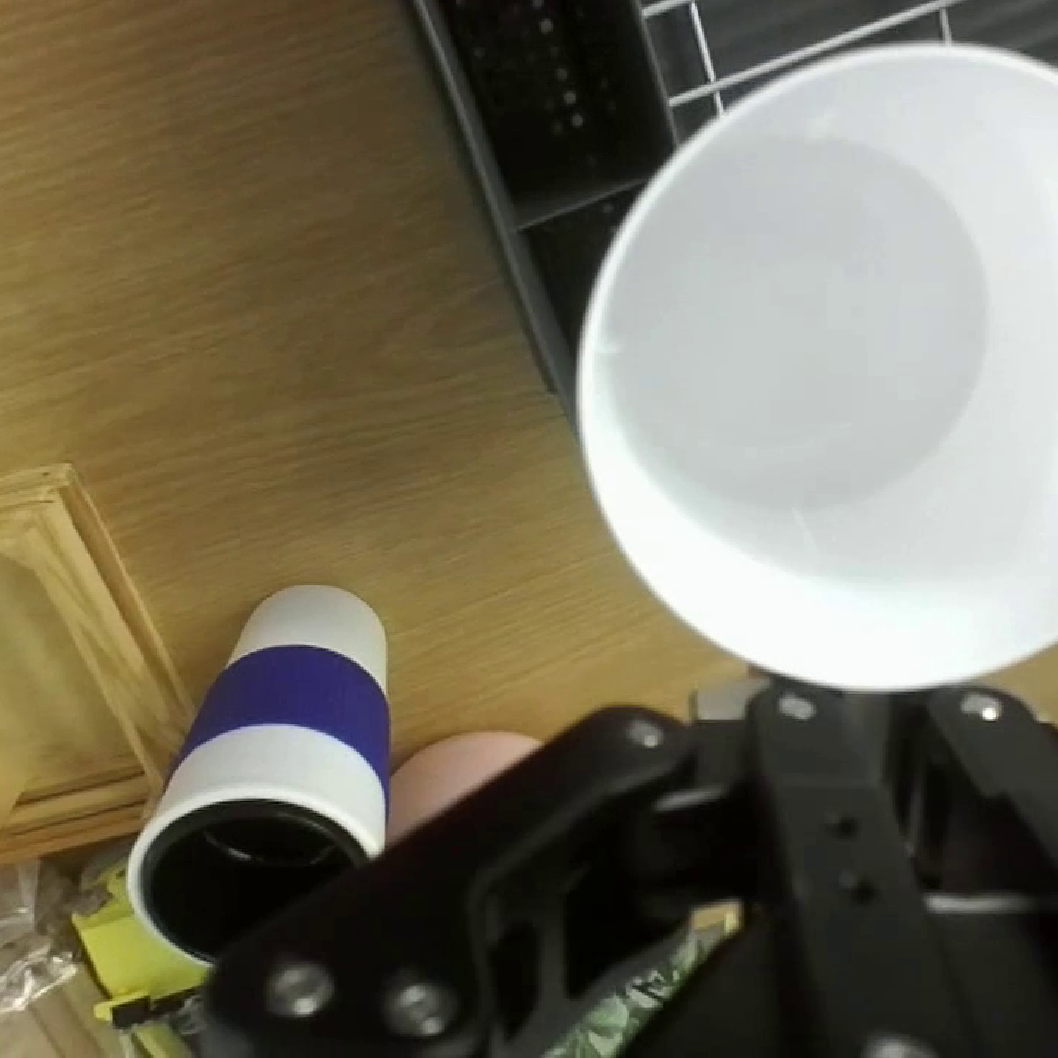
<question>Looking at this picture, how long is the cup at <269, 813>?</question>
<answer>16.6 cm</answer>
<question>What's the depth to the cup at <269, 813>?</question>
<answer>37.5 cm</answer>
